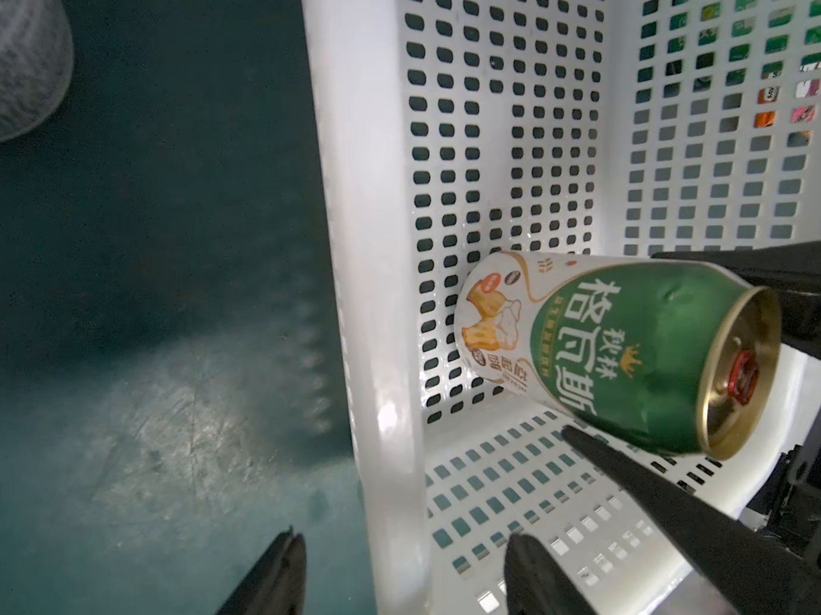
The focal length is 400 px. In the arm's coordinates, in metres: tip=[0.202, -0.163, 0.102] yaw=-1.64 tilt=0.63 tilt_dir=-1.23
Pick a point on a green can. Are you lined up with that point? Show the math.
Green can: pixel (644, 345)
Going straight down, the gripper lands at: (289, 418)
Error right in the image ≈ 0.081 m
Error up in the image ≈ 0.040 m
Image right, in the arm's axes = (cos(yaw), sin(yaw)) = (cos(-1.64), sin(-1.64)) = (-0.069, -0.998)
Image up, in the arm's axes = (-sin(yaw), cos(yaw)) = (0.998, -0.069)
Move = error right × image right + error up × image up = 0.081 × (-0.069, -0.998) + 0.040 × (0.998, -0.069) = (0.034, -0.084) m
New position = tip + move = (0.202, -0.163) + (0.034, -0.084) = (0.236, -0.247) m
Distance to move = √(0.034² + (-0.084)²) = 0.091 m
Lined up (within 0.02 m)? 0.091 ≥ 0.02, so no
